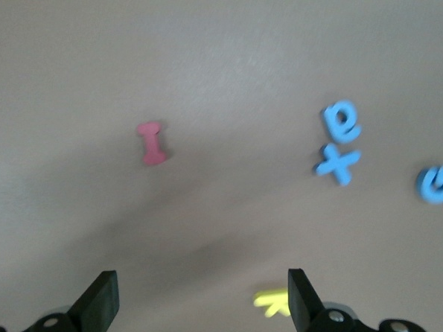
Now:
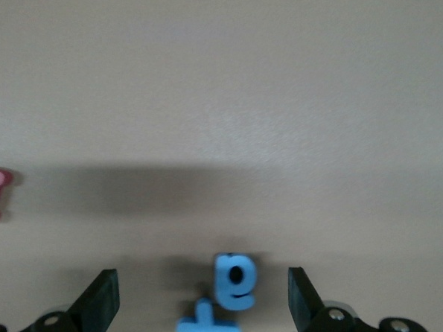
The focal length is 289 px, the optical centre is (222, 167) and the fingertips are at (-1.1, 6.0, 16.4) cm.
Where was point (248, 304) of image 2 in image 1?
[357, 132]
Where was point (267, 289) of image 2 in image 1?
[367, 116]
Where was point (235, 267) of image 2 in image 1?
[339, 112]
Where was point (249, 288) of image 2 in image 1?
[354, 120]
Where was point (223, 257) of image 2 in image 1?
[327, 110]
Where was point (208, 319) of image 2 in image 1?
[335, 155]
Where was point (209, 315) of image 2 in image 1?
[335, 152]
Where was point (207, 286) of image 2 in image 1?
[325, 134]
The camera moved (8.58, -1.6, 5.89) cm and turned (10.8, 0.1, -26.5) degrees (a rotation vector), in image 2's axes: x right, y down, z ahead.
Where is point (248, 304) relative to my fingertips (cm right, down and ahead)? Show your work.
Match in image 1: (357, 132)
Lens distortion: small
Without the rotation = (357, 132) rotated by (-10.8, -0.1, 26.5) degrees = (347, 250)
Disparity in x = 347 − 248 = 99 px
Pixels from centre = 347 − 222 = 125 px
Depth = (focal length × move right − pixels from centre × move ahead) ÷ disparity = (289 × 8.58 − 125 × 5.89) ÷ 99 = (2479.62 − 736.25) ÷ 99 = 1743.37 ÷ 99 = 17.6 cm
Right of the camera = (x − centre x) × depth ÷ focal length = (248 − 222) × 17.6 ÷ 289 = 1.6 cm
Down from the camera = (y − centre y) × depth ÷ focal length = (304 − 167) × 17.6 ÷ 289 = 8.3 cm
From the fingertips = (right, down, depth) − fingertips = (1.6, 8.3, 17.6) − (-1.1, 6.0, 16.4) = (2.7, 2.3, 1.2) cm
Between the fingers? no
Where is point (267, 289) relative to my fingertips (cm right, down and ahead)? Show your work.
Match in image 1: (367, 116)
Lens distortion: small
Without the rotation = (367, 116) rotated by (-10.8, -0.1, 26.5) degrees = (362, 239)
Disparity in x = 362 − 267 = 95 px
Pixels from centre = 362 − 222 = 140 px
Depth = (focal length × move right − pixels from centre × move ahead) ÷ disparity = (289 × 8.58 − 140 × 5.89) ÷ 95 = (2479.62 − 824.6) ÷ 95 = 1655.02 ÷ 95 = 17.4 cm
Right of the camera = (x − centre x) × depth ÷ focal length = (267 − 222) × 17.4 ÷ 289 = 2.7 cm
Down from the camera = (y − centre y) × depth ÷ focal length = (289 − 167) × 17.4 ÷ 289 = 7.3 cm
From the fingertips = (right, down, depth) − fingertips = (2.7, 7.3, 17.4) − (-1.1, 6.0, 16.4) = (3.8, 1.3, 1.0) cm
Between the fingers? maybe
